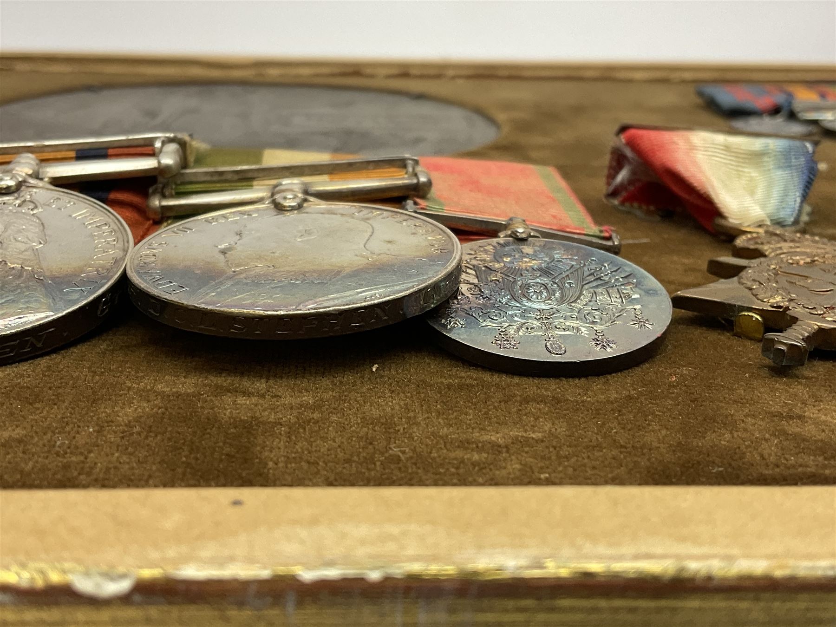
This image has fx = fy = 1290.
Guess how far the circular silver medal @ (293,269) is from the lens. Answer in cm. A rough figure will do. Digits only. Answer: 14
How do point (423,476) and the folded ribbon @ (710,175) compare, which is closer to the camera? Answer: point (423,476)
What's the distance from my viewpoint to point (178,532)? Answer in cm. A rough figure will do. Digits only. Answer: 12
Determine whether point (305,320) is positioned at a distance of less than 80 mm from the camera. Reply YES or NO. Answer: NO
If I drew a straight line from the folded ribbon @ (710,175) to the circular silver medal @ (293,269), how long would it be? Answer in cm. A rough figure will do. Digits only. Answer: 7
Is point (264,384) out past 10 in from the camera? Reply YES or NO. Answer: NO
